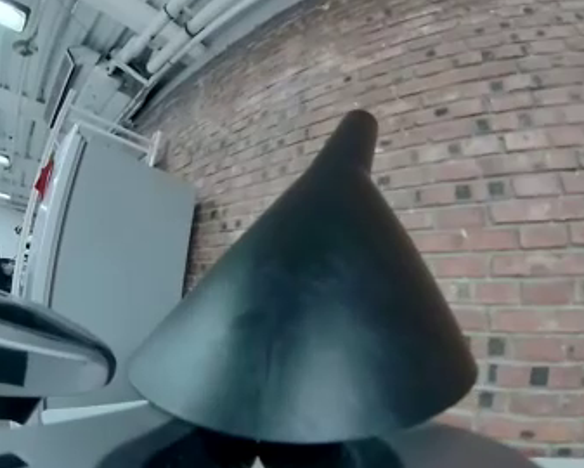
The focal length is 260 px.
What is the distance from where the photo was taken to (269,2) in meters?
1.205

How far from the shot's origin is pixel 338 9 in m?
0.990

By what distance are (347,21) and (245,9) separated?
71.7cm

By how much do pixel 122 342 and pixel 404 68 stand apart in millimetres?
1328

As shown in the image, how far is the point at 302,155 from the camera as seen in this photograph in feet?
2.950

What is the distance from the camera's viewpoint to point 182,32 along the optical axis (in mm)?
1277

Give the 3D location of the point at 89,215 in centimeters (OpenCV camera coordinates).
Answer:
(-65.2, -6.5, 68.8)

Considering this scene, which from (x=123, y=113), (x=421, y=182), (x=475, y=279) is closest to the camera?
(x=475, y=279)

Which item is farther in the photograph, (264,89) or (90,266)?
(264,89)

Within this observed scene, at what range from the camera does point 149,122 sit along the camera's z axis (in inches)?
74.81

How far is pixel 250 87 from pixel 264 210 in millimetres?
697

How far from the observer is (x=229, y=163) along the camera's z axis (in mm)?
1116

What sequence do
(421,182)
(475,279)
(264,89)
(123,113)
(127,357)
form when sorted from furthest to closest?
(123,113) → (264,89) → (127,357) → (421,182) → (475,279)

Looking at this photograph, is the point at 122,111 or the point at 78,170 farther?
the point at 122,111

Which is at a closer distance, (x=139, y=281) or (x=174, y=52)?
(x=139, y=281)

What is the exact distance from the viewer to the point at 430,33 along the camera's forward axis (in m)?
0.722

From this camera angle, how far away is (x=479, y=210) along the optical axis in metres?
0.562

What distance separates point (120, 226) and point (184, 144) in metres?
0.812

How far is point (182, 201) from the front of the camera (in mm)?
1021

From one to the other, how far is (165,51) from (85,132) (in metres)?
0.753

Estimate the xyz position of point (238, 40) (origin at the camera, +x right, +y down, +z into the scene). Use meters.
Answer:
(-0.309, -1.233, 1.410)

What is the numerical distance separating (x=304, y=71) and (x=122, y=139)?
45.09 inches

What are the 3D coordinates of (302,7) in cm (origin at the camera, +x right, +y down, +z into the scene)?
(8.8, -120.0, 113.9)
